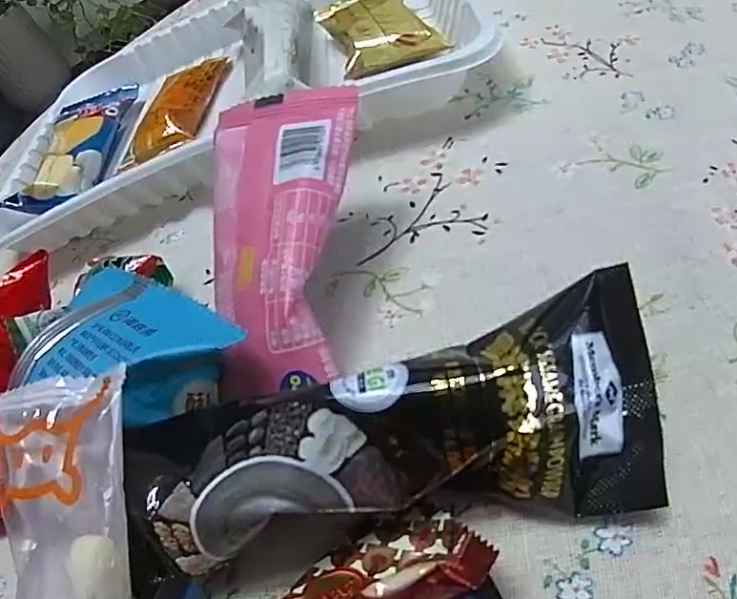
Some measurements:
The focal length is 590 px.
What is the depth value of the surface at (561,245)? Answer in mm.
170
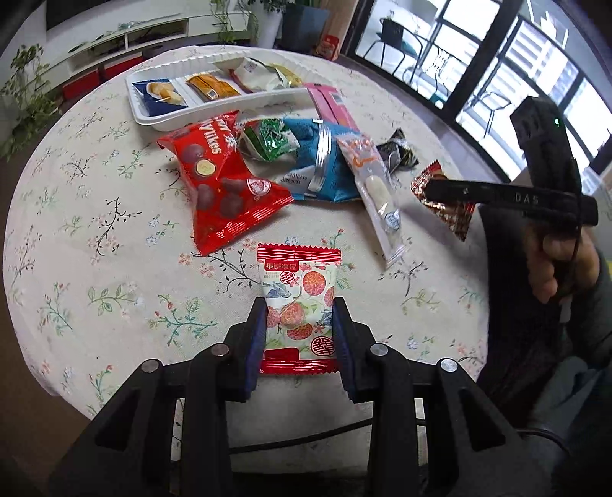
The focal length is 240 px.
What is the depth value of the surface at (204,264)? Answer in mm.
155
